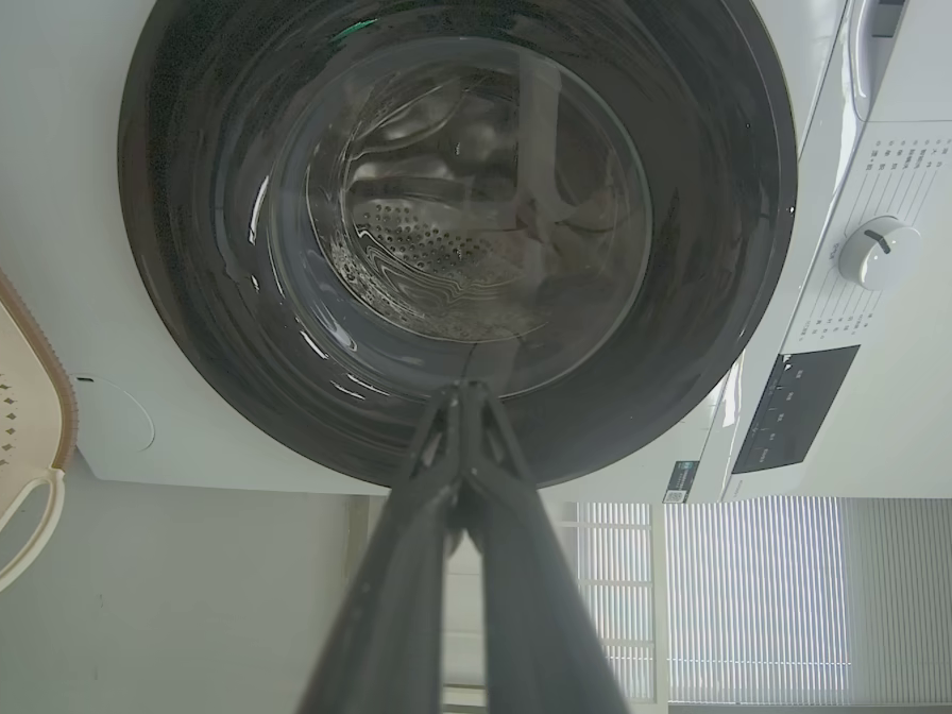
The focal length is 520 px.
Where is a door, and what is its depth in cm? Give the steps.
Position in the image: (201, 317)
Endpoints: (130, 242), (787, 242)
Span in the image = 787 - 130 = 657 px
Physical span ~ 50.0 cm
Depth = focal length * physical span / span in the image = 520 * 50.0 / 657 = 39.6 cm
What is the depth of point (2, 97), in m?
0.382
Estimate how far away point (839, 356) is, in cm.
48.5
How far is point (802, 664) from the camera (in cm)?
178.8
